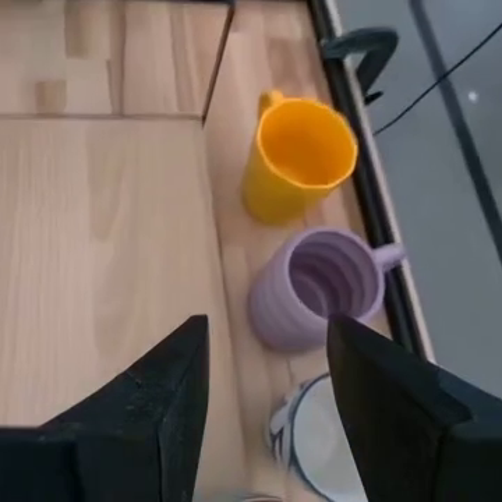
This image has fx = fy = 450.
How far past the fingertips, in the pointing direction, is the lavender mug at pixel (320, 279)? Reply in plain English.
Approx. 26.0 cm.
what in-plane offset gets the end effector aligned with the white blue-patterned mug at pixel (294, 438) in the wrist cam view
Reply in plain English.
Approximately 3.2 cm to the right and 16.2 cm down.
How far forward of the tool tip is the white blue-patterned mug at pixel (294, 438), along the tool axis? Reply in plain English.
14.0 cm.
How far away from the fingertips is the orange mug at pixel (304, 154)? Reply in plain English.
I'd put it at 34.3 cm.
